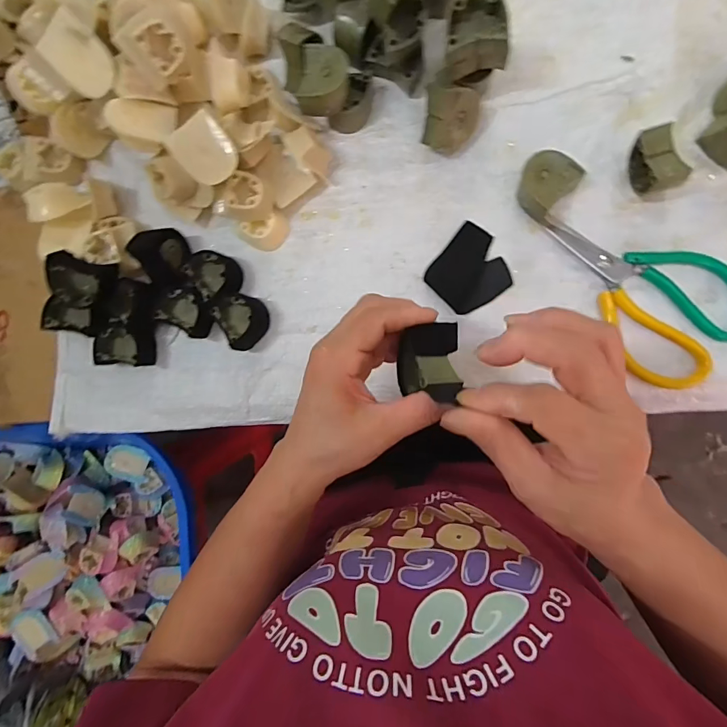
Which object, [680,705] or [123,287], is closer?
[680,705]

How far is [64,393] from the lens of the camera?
40.9cm

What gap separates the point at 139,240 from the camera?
1.196 ft

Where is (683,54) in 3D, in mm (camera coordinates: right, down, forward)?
(265, -256, 344)

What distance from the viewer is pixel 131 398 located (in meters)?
0.41

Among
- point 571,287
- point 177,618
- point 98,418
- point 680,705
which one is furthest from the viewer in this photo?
point 98,418

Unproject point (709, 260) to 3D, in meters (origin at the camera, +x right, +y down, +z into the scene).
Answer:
(0.288, -0.086, 0.347)

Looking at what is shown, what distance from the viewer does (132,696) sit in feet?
0.81

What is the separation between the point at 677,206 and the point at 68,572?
77.6cm

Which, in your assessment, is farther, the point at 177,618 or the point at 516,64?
the point at 516,64

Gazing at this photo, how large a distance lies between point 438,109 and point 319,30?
12.9 centimetres

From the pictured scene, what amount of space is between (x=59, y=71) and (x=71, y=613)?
1.960 feet

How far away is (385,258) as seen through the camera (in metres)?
0.38

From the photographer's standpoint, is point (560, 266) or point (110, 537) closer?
point (560, 266)

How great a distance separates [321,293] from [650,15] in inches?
14.10

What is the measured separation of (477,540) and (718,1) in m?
0.47

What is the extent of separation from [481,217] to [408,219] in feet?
0.21

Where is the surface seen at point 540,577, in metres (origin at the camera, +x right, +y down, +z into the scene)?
(0.096, 0.116, 0.227)

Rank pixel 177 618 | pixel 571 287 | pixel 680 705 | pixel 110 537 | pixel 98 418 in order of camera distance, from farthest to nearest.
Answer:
pixel 110 537 → pixel 98 418 → pixel 571 287 → pixel 177 618 → pixel 680 705

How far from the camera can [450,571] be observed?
23.3 centimetres

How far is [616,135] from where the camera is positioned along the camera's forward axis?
35.4 cm

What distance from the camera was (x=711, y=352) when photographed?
35.3cm

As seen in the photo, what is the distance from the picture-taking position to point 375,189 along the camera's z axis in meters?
0.38
